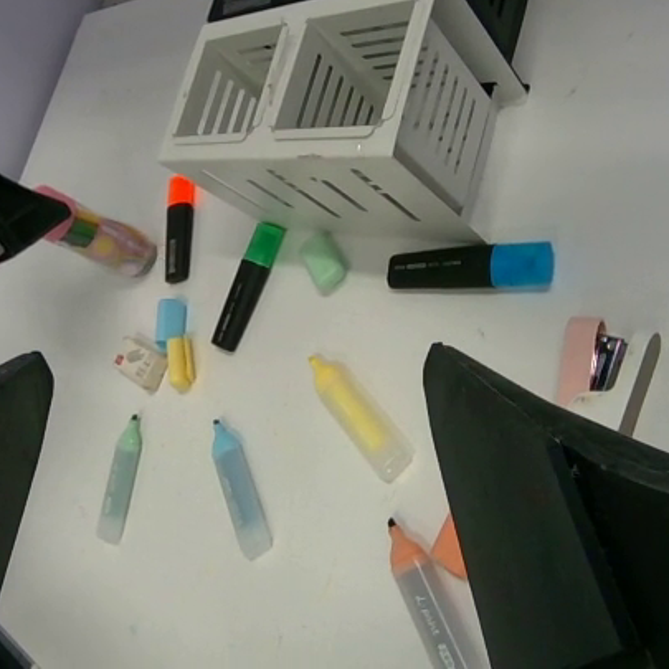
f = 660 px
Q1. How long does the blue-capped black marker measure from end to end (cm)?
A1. 10

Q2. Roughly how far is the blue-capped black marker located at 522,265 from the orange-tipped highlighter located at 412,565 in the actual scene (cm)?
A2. 18

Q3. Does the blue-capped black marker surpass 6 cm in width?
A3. no

